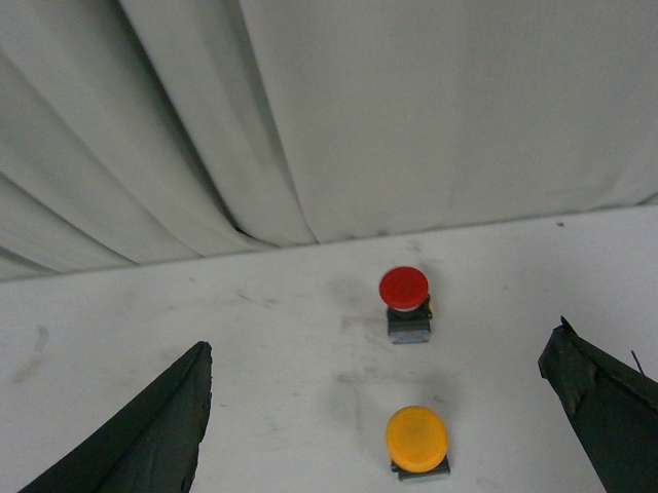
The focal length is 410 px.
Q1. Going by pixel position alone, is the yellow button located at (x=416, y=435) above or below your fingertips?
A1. Below.

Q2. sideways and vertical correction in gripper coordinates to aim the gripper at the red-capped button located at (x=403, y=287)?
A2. 0.048 metres right and 0.111 metres down.

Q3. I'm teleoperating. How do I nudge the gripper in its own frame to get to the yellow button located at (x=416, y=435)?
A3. 0.045 metres right, 0.151 metres down and 0.083 metres forward.

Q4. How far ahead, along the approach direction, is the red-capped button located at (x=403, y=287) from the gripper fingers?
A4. 0.183 metres.

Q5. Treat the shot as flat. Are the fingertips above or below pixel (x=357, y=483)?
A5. Above.

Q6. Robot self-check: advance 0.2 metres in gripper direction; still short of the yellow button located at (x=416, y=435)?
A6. No.

